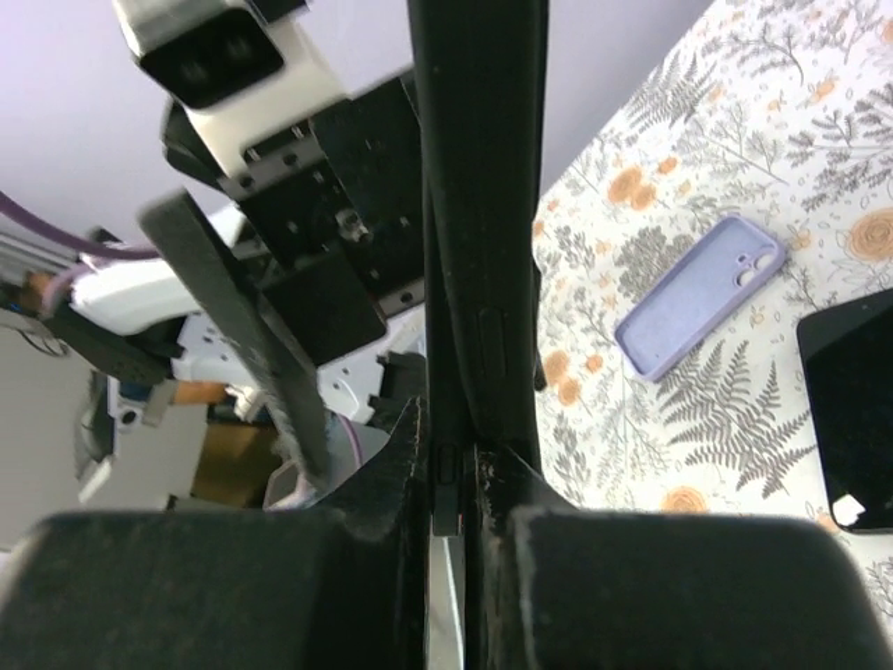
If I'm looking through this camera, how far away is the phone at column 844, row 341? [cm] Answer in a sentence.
Its depth is about 35.3 centimeters.
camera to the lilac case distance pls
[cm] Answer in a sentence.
That's 46.1 centimeters.
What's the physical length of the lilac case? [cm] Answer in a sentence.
It comes to about 15.2 centimeters.
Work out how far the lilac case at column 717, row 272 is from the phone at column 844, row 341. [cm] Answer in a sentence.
It comes to 12.7 centimeters.
